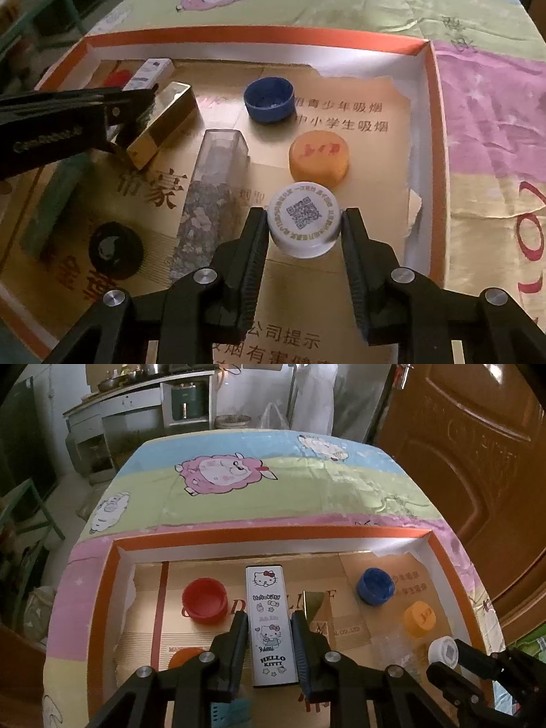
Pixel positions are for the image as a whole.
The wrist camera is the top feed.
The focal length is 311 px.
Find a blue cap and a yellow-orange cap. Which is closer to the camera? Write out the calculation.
Blue cap: at (269, 98), depth ≈ 18.2 cm
Yellow-orange cap: at (318, 158), depth ≈ 14.7 cm
Depths: 14.7 < 18.2
Closer to the camera: yellow-orange cap
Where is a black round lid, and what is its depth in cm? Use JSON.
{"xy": [116, 250], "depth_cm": 12.3}
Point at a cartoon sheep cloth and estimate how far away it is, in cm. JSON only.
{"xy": [513, 104], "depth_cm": 18.5}
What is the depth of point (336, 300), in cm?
11.9
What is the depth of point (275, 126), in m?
0.179
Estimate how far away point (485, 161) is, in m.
0.159
